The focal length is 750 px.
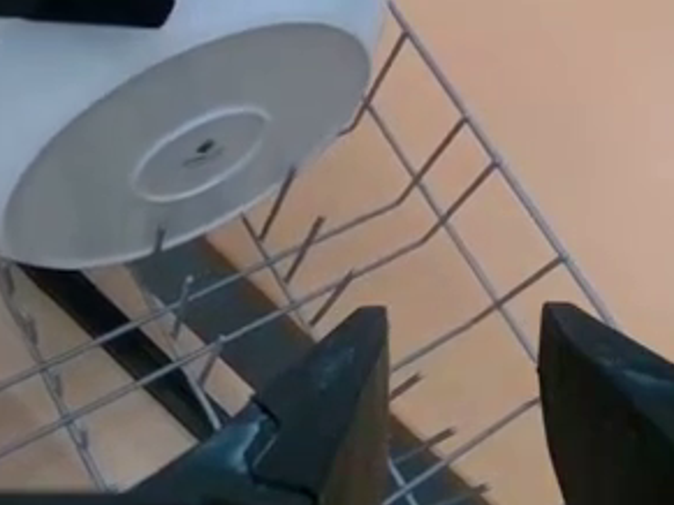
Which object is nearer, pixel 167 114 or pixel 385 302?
pixel 167 114

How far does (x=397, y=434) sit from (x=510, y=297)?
12.5 centimetres

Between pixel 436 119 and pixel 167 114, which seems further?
pixel 436 119

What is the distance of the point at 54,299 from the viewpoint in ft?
1.549

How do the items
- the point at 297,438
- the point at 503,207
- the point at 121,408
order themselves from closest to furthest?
the point at 297,438 → the point at 121,408 → the point at 503,207

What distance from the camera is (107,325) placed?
471 mm

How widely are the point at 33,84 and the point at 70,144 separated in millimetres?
26

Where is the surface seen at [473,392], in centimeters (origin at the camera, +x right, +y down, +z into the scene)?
(9.5, 9.6, 51.6)

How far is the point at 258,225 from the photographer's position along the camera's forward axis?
527mm

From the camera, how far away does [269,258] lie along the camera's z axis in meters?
0.512

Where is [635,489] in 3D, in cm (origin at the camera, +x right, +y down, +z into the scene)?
(3.0, 2.3, 7.3)

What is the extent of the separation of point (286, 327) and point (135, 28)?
29.6 cm

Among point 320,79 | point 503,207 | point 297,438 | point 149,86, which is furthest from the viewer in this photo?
point 503,207

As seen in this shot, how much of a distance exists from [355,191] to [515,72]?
204 mm

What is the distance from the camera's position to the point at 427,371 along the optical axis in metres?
0.514

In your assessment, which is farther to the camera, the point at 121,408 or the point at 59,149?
the point at 121,408

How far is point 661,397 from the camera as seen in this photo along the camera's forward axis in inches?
2.88

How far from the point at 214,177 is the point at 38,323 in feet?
0.658

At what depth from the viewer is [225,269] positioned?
20.06 inches

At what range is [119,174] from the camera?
28.9 cm

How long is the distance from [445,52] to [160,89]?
0.425 m

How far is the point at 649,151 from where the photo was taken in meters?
0.651

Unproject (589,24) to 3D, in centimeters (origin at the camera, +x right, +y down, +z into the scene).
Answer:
(24.4, -22.0, 70.0)
